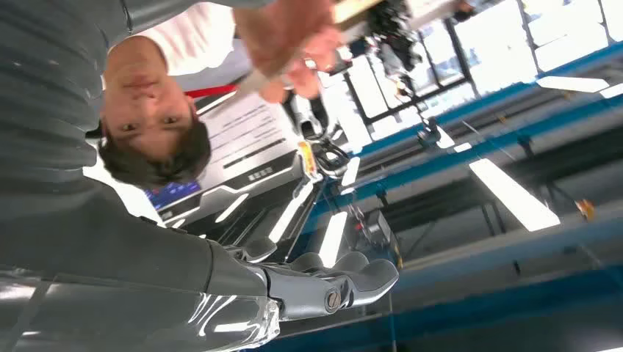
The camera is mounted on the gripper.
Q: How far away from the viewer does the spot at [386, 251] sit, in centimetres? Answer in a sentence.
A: From the viewpoint of this photo, the spot at [386, 251] is 191.8 cm away.
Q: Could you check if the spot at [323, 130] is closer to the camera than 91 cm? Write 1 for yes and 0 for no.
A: 0
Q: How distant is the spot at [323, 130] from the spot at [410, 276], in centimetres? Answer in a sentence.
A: The actual distance between the spot at [410, 276] and the spot at [323, 130] is close to 105.8 cm.
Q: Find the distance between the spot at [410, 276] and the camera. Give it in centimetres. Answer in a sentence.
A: The camera sees the spot at [410, 276] at a depth of 196.7 cm.
